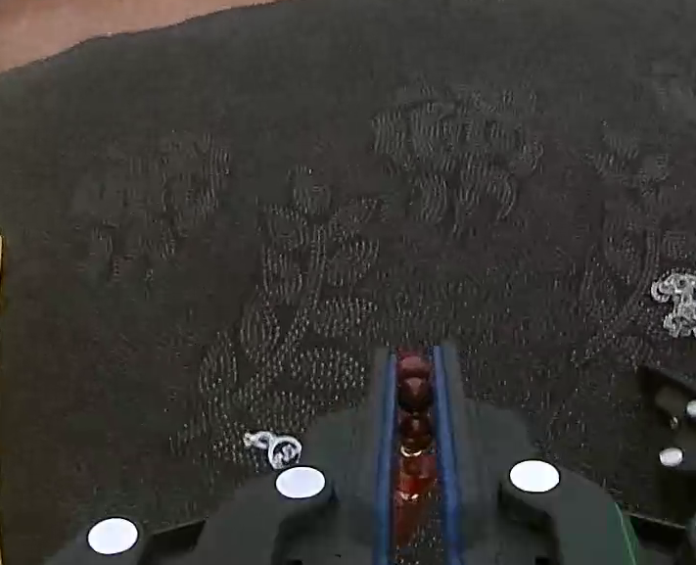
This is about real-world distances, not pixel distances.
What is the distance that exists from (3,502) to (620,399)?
25.7 cm

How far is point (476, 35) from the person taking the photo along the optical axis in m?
0.338

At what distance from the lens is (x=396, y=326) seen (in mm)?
244

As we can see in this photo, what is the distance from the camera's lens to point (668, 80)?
12.26 inches

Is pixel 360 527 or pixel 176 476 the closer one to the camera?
pixel 360 527

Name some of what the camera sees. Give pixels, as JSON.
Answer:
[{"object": "red-brown bead bracelet", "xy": [414, 421]}, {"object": "chain", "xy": [688, 304]}]

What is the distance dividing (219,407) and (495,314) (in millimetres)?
118

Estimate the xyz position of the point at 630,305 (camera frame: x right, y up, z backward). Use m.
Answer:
(0.122, -0.012, -0.240)

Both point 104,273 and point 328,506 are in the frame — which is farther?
point 104,273

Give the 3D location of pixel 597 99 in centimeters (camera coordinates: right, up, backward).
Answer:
(14.0, 10.1, -30.4)

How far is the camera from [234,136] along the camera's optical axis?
30.6 centimetres

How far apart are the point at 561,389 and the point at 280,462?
0.112 meters

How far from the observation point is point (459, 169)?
0.284m

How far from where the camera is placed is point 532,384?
227mm

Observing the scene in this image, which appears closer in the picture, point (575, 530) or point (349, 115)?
point (575, 530)

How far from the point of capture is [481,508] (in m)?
0.078

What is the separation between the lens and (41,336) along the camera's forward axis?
0.821ft

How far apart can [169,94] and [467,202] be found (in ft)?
0.601
